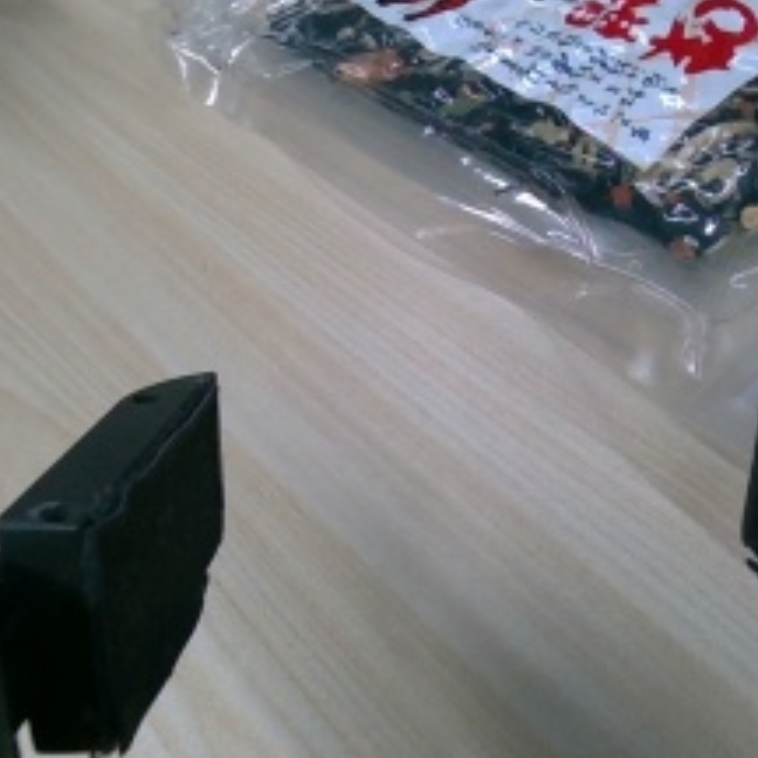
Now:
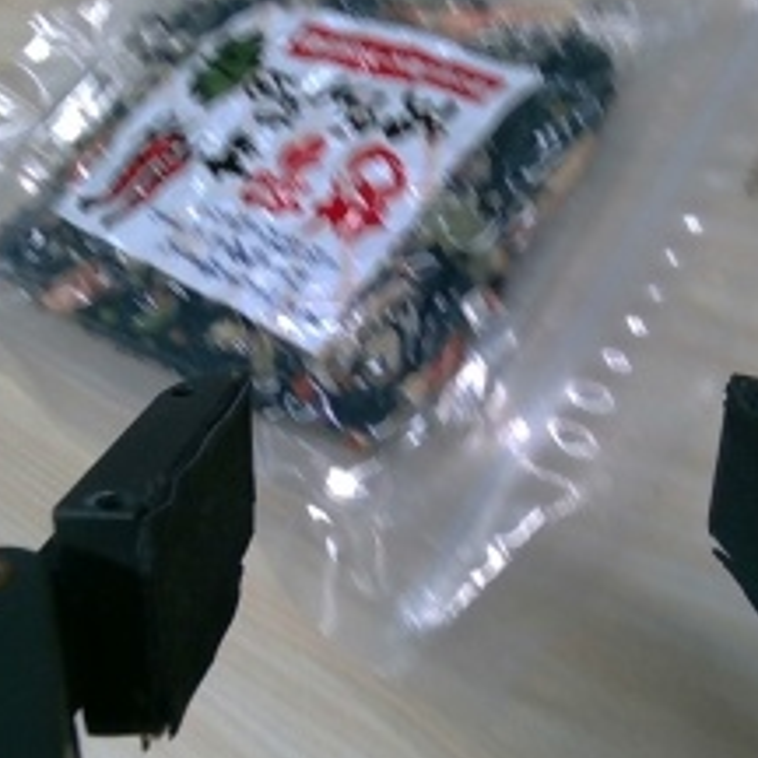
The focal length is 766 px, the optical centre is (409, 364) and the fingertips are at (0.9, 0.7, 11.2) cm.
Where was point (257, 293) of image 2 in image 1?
[583, 103]
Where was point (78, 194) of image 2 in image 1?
out of view
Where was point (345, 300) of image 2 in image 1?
[682, 125]
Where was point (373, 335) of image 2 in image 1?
[709, 160]
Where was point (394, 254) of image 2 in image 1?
[740, 94]
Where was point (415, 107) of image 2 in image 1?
out of view
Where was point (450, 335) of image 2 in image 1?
out of view
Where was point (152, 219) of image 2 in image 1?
[461, 22]
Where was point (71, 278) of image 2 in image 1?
[365, 59]
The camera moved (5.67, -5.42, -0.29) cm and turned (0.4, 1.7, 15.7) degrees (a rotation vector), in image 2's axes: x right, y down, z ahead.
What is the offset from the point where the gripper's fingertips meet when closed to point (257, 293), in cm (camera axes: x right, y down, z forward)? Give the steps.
Match in image 1: (583, 103)
Lens distortion: small
Corrected for the turn = (583, 103) rotated by (-0.4, -1.7, -15.7) degrees = (484, 76)
Parallax in x = 484 - 257 = 227 px
Pixels from centre = 484 - 409 = 75 px
Depth = (focal length * move right - pixels from centre * move ahead) / parallax = (766 * 5.67 - 75 * (-0.29)) / 227 = (4343.22 - (-21.75)) / 227 = 4364.97 / 227 = 19.2 cm
Right of the camera = (x - centre x) * depth / focal length = (257 - 409) * 19.2 / 766 = -3.8 cm
Down from the camera = (y - centre y) * depth / focal length = (293 - 364) * 19.2 / 766 = -1.8 cm
From the fingertips = (right, down, depth) - fingertips = (-3.8, -1.8, 19.2) - (0.9, 0.7, 11.2) = (-4.7, -2.5, 8.0) cm
Is that point where the fingertips would close? no
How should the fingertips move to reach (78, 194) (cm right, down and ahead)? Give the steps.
Match in image 1: out of view, so can't triangulate
Estimated depth ~ 24.1 cm
Right of the camera = (x - centre x) * depth / focal length = (78 - 409) * 24.1 / 766 = -10.4 cm
Down from the camera = (y - centre y) * depth / focal length = (194 - 364) * 24.1 / 766 = -5.3 cm
From the fingertips = (right, down, depth) - fingertips = (-10.4, -5.3, 24.1) - (0.9, 0.7, 11.2) = (-11.3, -6.0, 12.9) cm
Is that point where the fingertips would close? no
